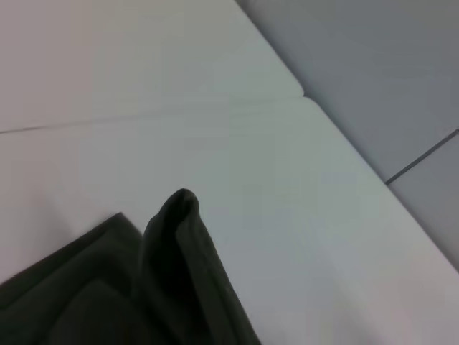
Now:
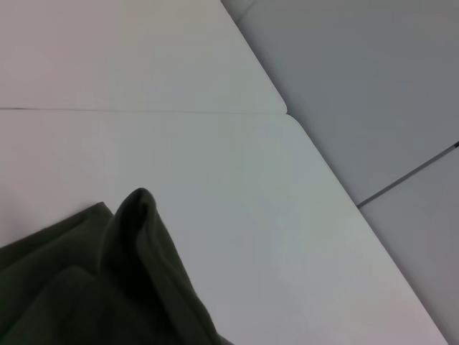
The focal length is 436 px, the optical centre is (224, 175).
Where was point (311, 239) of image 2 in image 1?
[338, 224]
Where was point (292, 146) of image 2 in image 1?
[311, 129]
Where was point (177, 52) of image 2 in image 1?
[185, 48]
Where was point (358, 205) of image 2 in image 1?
[387, 182]
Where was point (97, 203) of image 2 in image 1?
[116, 214]
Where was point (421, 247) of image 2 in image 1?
[455, 220]
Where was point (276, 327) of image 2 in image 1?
[307, 318]
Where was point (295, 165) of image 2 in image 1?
[315, 149]
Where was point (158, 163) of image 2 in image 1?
[174, 165]
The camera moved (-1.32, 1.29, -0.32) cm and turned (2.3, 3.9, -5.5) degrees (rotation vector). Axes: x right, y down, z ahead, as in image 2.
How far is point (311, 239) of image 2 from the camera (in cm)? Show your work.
In image 1: (338, 224)
Lens distortion: small
Corrected for the turn = (338, 224) rotated by (-2.3, -3.9, 5.5) degrees = (301, 250)
Disparity in y = 250 - 239 = 11 px
Pixels from centre = 250 - 175 = 75 px
Depth = (focal length · move down - pixels from centre · move ahead) / disparity = (436 · 1.29 - 75 · (-0.32)) / 11 = (562.44 - (-24)) / 11 = 586.44 / 11 = 53.3 cm
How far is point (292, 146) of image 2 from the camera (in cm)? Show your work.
In image 1: (311, 129)
Lens distortion: small
Corrected for the turn = (311, 129) rotated by (-2.3, -3.9, 5.5) degrees = (283, 154)
Disparity in x = 283 - 292 = -9 px, too small to triangulate
Depth by eye ≈ 65.3 cm
